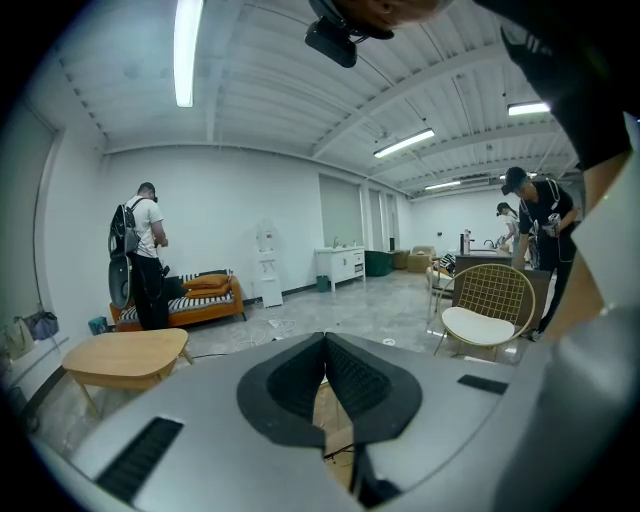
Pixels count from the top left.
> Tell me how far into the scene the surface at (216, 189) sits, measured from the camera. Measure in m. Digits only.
2.019
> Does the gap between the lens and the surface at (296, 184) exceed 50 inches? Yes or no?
yes
